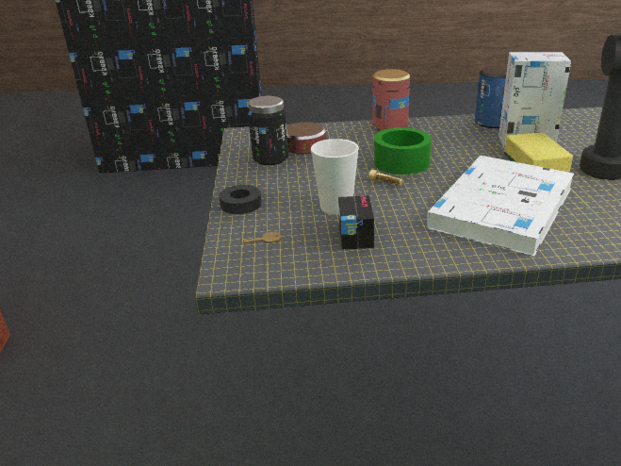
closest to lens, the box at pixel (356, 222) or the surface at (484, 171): the box at pixel (356, 222)
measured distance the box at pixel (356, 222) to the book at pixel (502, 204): 0.230 meters
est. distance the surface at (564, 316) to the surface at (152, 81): 1.800 meters
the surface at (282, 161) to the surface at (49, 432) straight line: 0.861 meters
